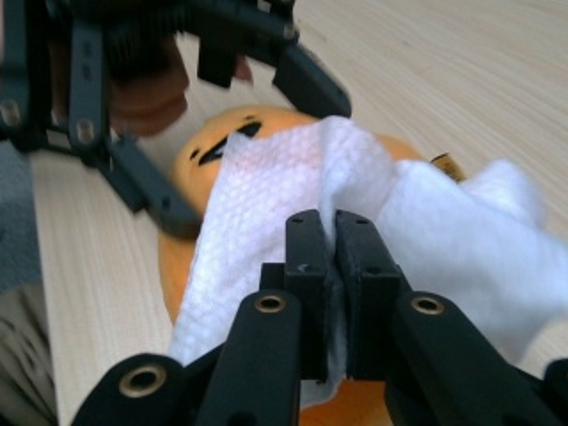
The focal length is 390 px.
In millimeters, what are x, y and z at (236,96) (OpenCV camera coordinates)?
(-41, -102, 338)

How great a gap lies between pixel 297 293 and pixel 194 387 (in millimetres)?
25

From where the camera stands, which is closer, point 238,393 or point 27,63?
point 238,393

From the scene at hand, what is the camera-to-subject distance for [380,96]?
1.037ft

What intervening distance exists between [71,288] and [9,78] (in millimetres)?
143

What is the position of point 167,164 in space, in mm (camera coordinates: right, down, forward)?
(-88, -37, 293)

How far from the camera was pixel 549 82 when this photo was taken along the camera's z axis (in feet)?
0.999

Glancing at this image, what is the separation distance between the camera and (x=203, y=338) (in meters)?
0.099

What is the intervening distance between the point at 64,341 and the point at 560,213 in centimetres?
29.1

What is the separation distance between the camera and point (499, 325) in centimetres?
10.1

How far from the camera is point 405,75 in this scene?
332 mm

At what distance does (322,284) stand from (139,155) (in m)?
0.084

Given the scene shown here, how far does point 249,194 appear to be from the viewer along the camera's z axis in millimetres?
120

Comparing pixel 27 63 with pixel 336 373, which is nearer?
pixel 336 373

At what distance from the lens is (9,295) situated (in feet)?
1.169

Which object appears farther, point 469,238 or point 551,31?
point 551,31

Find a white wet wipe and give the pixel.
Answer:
(446, 240)

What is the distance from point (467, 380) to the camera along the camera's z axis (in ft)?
0.164
